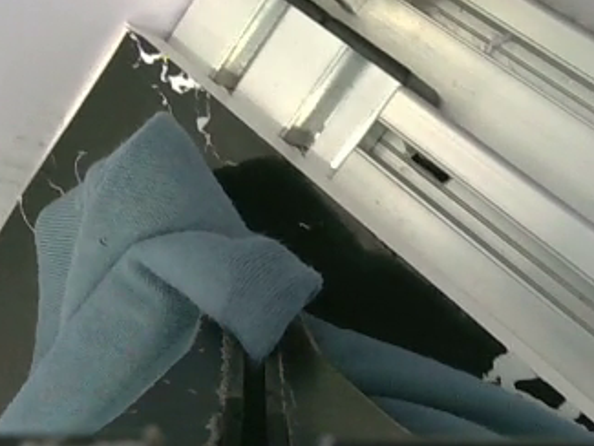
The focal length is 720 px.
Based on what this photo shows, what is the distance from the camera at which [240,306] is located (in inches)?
4.71

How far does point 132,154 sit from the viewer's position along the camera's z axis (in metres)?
0.15

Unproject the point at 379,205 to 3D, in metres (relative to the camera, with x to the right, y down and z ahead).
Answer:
(0.019, -0.004, 0.168)

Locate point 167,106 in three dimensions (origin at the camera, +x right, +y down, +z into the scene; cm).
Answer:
(-3.5, -3.1, 18.9)

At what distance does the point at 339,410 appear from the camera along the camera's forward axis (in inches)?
3.45

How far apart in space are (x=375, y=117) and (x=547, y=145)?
0.146 ft

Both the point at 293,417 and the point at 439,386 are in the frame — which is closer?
the point at 293,417

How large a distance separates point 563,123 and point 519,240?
1.81 inches

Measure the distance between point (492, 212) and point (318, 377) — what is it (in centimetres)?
7.6

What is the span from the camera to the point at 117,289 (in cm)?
14.4

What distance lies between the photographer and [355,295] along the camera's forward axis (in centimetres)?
16.0

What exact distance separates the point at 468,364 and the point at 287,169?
60mm

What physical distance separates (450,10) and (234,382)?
0.14m

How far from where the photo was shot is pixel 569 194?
18.0cm

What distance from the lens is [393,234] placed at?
16.1cm

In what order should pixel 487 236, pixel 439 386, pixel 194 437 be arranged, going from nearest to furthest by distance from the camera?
pixel 194 437, pixel 439 386, pixel 487 236

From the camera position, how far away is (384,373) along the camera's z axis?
0.14 metres

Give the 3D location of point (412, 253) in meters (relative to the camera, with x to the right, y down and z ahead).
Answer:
(0.025, 0.006, 0.156)

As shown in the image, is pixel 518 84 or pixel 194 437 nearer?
pixel 194 437

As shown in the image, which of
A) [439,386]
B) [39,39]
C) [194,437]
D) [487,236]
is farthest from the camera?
[39,39]

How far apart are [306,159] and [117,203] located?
0.06m

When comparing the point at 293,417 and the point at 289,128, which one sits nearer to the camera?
the point at 293,417

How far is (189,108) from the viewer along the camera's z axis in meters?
0.19
